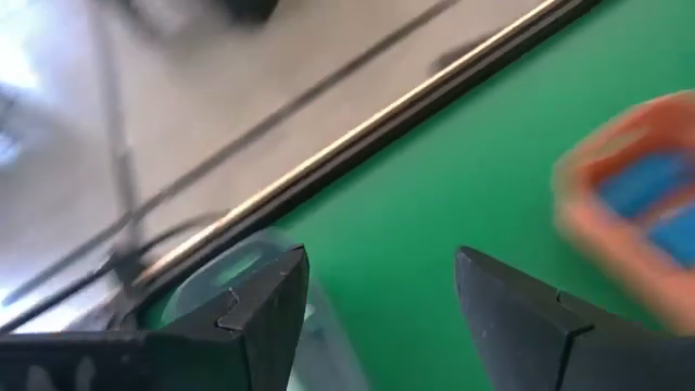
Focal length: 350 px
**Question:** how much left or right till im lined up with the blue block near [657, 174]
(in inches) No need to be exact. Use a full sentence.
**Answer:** To line the gripper up with the blue block near [657, 174], it needs to move 7 inches to the right.

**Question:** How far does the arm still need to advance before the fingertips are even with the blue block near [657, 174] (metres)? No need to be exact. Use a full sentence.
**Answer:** Along the gripper's pointing direction, the blue block near [657, 174] lies ahead of the fingertips by 0.12 metres.

